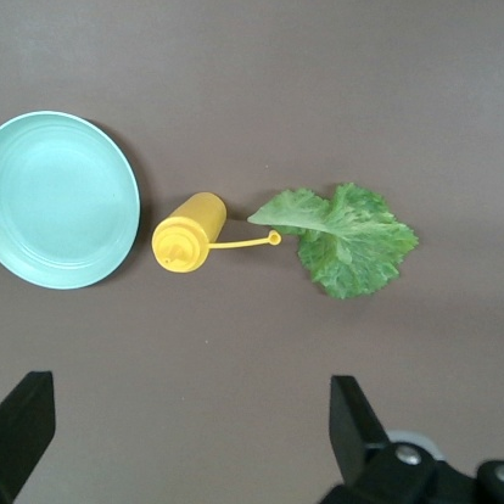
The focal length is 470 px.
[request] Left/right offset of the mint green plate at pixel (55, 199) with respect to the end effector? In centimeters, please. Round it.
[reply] 18 centimeters to the left.
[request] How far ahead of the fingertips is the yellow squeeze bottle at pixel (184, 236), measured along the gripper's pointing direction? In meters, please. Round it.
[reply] Approx. 0.21 meters.
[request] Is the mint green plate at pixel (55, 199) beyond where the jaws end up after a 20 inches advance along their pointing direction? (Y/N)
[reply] N.
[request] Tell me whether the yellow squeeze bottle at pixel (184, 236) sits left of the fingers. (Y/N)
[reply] Y.
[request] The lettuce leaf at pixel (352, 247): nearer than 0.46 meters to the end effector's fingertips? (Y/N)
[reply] Y.
